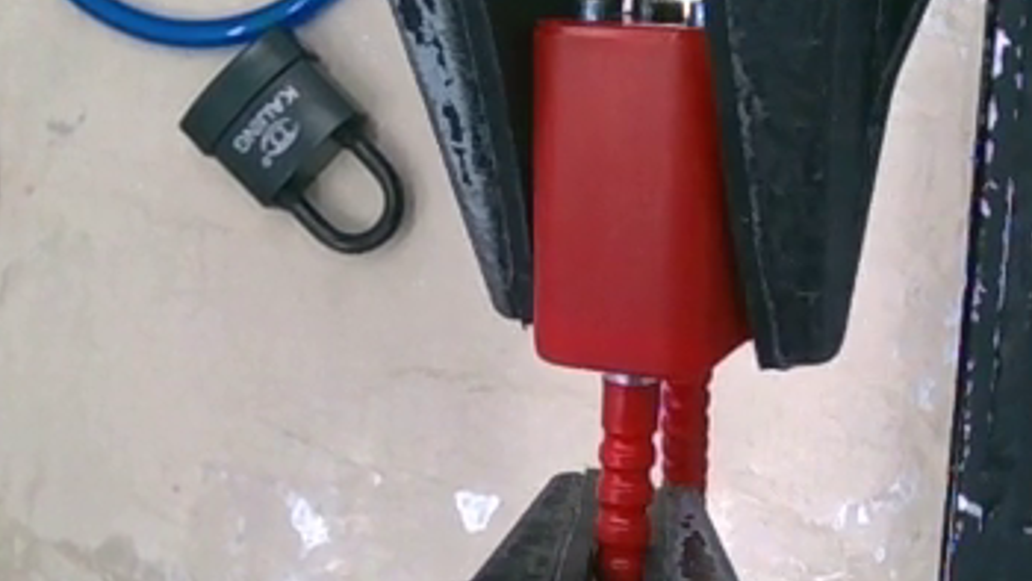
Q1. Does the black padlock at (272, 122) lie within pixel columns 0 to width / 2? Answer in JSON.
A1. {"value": "yes"}

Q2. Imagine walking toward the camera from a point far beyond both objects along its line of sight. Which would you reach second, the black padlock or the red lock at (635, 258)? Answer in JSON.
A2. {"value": "the red lock"}

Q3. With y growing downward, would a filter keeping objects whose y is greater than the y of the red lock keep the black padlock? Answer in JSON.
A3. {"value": "no"}

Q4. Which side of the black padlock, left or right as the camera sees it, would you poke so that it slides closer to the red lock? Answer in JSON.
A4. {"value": "left"}

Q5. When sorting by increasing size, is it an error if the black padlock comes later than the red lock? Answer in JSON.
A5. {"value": "no"}

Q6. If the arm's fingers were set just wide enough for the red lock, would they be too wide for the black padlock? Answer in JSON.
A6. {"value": "no"}

